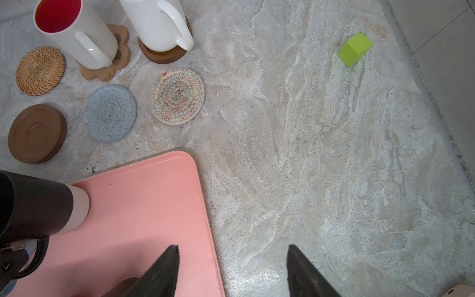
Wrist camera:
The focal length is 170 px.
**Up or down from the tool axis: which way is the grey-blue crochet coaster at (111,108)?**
Up

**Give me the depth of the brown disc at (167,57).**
32.1 centimeters

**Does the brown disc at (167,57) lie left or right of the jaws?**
Left

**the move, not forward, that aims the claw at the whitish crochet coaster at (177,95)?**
Left: 9.4 centimeters, then up: 4.8 centimeters

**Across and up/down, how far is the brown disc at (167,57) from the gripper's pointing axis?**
Left: 11.5 centimeters, then up: 10.8 centimeters

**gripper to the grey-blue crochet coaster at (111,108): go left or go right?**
Left

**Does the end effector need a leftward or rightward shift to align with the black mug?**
Left

